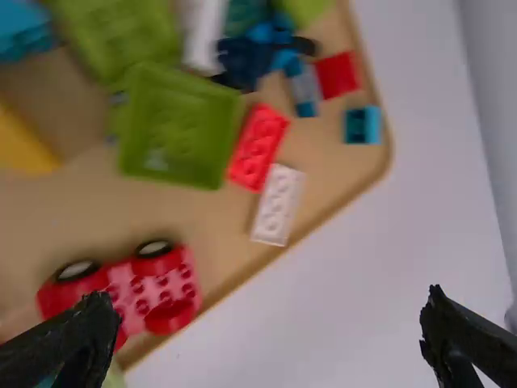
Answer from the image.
Query: Of the green hollow block at (178, 123) and the yellow curved block at (24, 153), which would the gripper's fingertips have to travel farther to reach?
Result: yellow curved block
Query: Taking the green hollow block at (178, 123) as the fixed target, in which direction, right or left, must the white studded block at (284, 182) travel within the frame?
Result: left
Query: Picture-wise, does getting the white studded block at (284, 182) to the green hollow block at (178, 123) require moving it down or up?
Result: up
Query: compared to the yellow curved block at (24, 153), is the white studded block at (284, 182) closer to or farther from the camera?
Result: farther
